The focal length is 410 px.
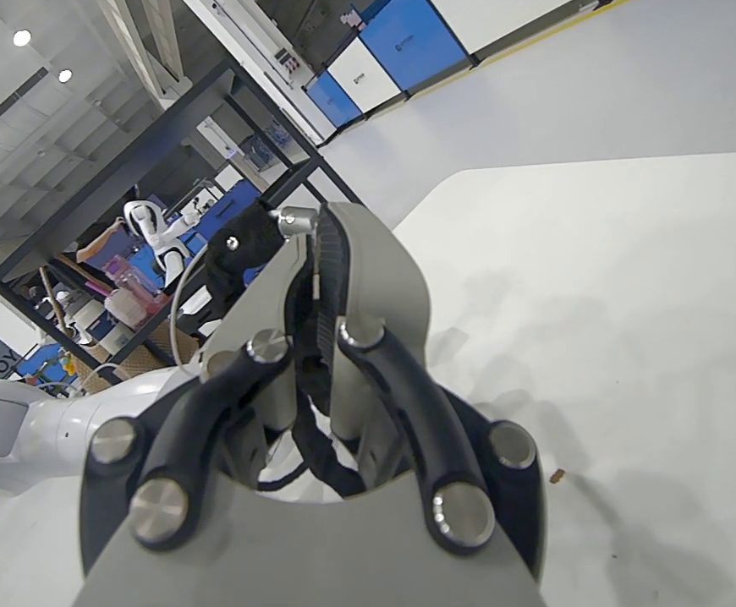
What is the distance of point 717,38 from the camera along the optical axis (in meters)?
1.767

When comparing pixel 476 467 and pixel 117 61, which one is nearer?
pixel 476 467

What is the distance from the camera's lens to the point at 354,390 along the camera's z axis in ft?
0.304

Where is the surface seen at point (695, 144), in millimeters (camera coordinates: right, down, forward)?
(1229, -583, 1462)

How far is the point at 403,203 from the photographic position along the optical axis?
2.873m

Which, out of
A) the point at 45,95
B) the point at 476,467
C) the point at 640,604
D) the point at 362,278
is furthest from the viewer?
the point at 45,95

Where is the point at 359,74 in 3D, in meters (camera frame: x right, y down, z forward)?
(-0.119, -3.250, 5.314)

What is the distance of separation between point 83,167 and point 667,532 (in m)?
8.073

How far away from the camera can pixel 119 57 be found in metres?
5.439

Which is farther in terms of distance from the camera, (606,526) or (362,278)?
(606,526)

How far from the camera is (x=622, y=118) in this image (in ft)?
6.145

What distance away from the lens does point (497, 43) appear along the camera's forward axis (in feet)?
13.124

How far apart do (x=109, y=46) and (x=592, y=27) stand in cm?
635.4

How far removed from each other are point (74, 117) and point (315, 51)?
4.066 meters

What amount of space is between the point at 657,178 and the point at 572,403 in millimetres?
247

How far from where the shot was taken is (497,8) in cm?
362.1

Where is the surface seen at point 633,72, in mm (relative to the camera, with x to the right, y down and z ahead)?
(1479, -1260, 2096)

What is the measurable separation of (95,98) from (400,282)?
309.45 inches

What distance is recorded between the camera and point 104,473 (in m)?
0.066

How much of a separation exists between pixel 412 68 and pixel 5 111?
17.864 ft

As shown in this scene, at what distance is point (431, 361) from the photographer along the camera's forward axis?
0.427 metres

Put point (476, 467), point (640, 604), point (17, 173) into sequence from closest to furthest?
point (476, 467), point (640, 604), point (17, 173)

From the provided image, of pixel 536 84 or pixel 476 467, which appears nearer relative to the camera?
pixel 476 467
